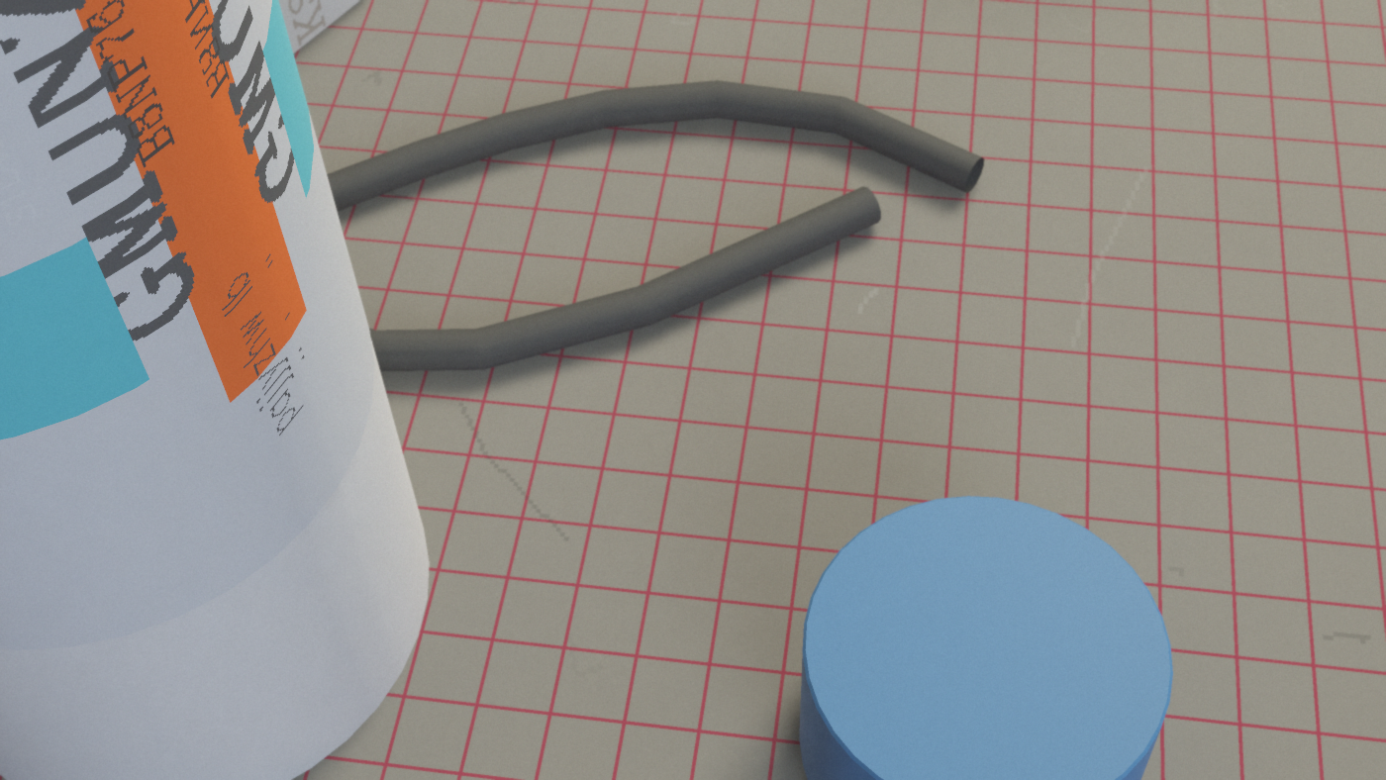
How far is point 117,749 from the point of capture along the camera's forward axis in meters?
0.189

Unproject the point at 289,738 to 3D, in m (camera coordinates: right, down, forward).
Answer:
(-0.045, 0.039, 0.200)

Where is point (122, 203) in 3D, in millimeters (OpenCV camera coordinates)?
(-44, -14, 136)

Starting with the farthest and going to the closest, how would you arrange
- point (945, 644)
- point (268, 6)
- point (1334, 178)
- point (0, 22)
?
point (1334, 178)
point (945, 644)
point (268, 6)
point (0, 22)

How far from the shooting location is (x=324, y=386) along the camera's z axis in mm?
173

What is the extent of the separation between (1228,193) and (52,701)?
0.566 ft

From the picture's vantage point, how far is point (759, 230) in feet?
0.840

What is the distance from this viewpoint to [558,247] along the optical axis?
25.5 centimetres

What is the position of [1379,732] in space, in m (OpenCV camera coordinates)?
(0.079, 0.040, 0.205)

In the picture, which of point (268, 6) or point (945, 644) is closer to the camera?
point (268, 6)

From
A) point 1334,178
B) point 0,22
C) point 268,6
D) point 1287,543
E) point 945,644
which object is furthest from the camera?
point 1334,178

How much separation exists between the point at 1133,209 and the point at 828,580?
0.091 meters

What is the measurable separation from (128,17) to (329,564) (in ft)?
0.244

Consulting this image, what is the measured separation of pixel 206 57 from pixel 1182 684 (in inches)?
5.27

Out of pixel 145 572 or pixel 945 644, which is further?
pixel 945 644

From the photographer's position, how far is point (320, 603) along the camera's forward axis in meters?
0.189

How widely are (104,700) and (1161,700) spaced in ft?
0.356

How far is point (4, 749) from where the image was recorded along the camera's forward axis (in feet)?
0.638

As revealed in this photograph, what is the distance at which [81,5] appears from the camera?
4.86 inches

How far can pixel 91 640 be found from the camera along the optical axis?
17.2cm

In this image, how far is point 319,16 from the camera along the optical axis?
28.2cm
